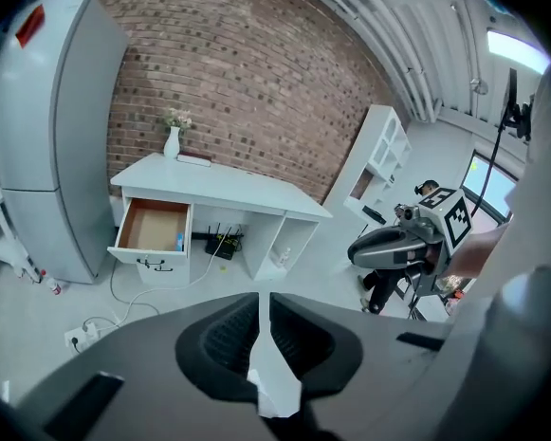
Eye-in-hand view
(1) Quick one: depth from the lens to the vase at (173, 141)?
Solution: 80.0 centimeters
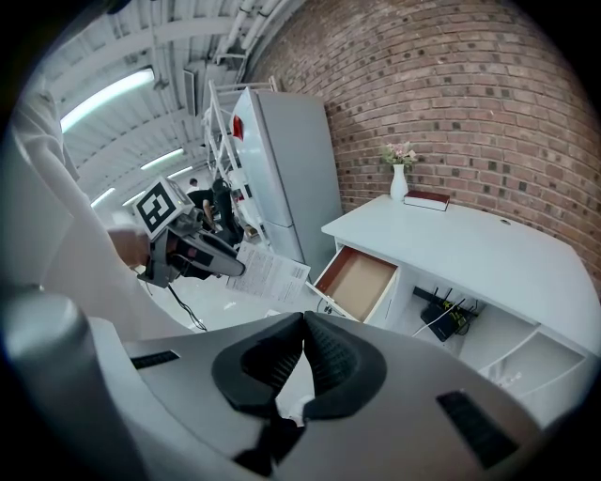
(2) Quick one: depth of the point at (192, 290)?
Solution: 183.4 centimeters
